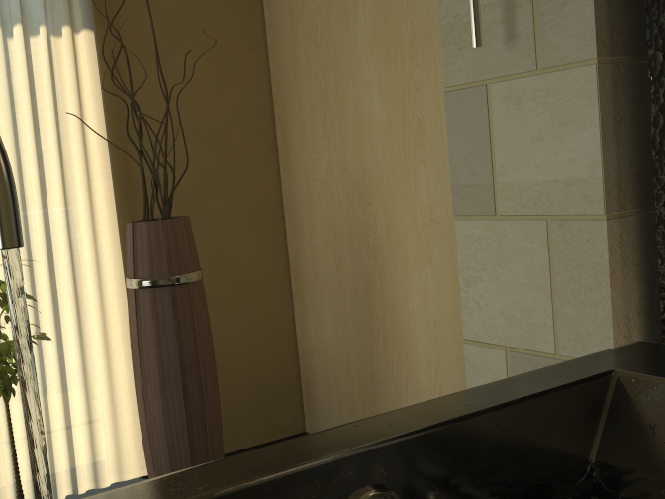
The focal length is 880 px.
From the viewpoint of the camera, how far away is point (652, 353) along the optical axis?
1345 mm

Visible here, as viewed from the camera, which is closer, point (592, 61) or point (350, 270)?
point (592, 61)

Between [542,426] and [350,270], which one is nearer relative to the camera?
[542,426]

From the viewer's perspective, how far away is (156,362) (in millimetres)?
2419

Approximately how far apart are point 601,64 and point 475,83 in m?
0.35

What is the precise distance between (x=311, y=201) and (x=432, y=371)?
2.81ft

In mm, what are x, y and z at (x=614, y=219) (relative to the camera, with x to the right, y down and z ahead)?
(570, -61, 1799)

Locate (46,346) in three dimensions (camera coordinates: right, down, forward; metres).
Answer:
(-0.98, 0.33, 2.96)

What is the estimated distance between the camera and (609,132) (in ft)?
5.84

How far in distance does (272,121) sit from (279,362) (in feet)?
3.17

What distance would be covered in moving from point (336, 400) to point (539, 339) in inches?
59.2

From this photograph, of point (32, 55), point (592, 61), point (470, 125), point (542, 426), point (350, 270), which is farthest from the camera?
point (350, 270)

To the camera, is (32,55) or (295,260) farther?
(295,260)

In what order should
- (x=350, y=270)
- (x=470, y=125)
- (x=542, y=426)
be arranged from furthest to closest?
1. (x=350, y=270)
2. (x=470, y=125)
3. (x=542, y=426)

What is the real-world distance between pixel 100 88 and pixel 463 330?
1.62 m

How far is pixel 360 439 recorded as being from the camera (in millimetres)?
1059

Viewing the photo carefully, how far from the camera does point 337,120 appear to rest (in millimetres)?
3112

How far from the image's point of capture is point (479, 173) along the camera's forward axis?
2.07m

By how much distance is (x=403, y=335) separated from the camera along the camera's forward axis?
2955 mm

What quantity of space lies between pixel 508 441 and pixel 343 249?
2.05m

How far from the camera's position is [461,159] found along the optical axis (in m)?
2.12

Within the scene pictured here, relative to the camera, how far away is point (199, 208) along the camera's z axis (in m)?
3.31

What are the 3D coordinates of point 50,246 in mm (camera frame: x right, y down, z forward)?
(-959, -12, 2962)
